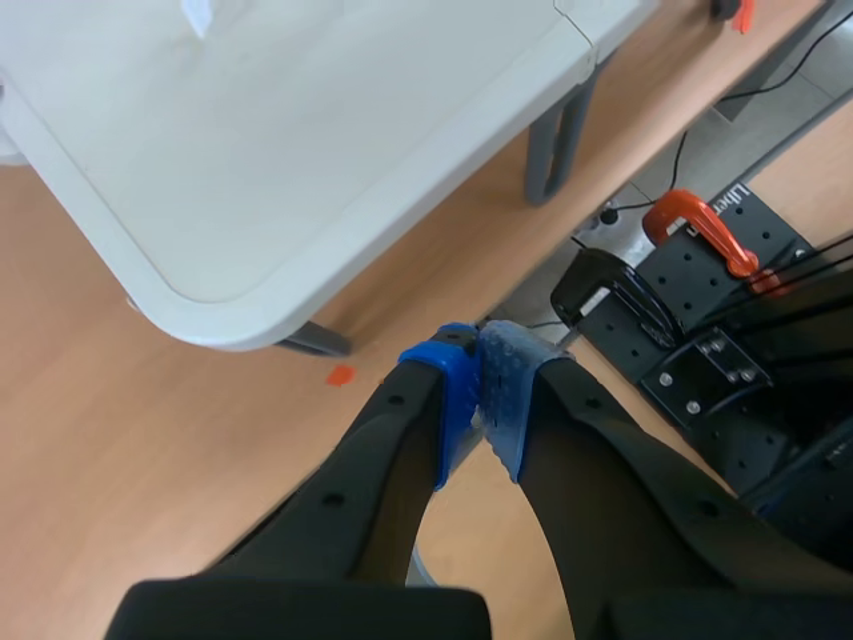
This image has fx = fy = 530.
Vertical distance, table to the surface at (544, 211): 0.0 inches
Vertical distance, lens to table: 18.9 inches
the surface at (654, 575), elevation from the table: 15.9 inches
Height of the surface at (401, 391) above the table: 15.1 inches
